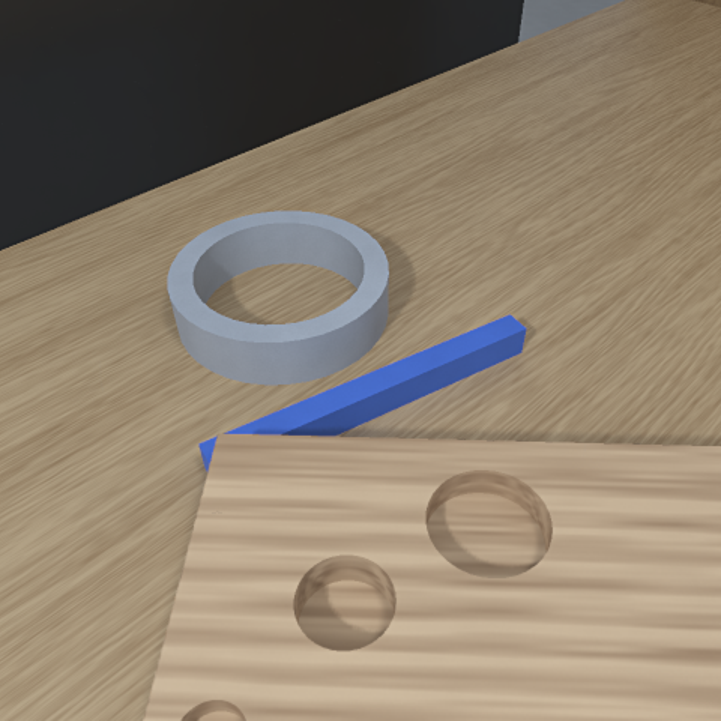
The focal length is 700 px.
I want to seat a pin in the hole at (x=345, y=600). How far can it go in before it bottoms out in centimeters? 1.4 cm.
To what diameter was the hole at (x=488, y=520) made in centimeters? 3.8 cm.
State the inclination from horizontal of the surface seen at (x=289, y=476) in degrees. 0 deg.
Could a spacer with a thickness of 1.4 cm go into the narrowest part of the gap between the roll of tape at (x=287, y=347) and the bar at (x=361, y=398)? Yes.
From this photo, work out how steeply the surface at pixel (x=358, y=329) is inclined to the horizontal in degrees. 90 deg.
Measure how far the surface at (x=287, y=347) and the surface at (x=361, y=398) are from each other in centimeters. 3.7 cm.
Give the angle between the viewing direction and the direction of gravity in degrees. 46 deg.
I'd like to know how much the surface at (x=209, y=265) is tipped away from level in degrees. 90 deg.
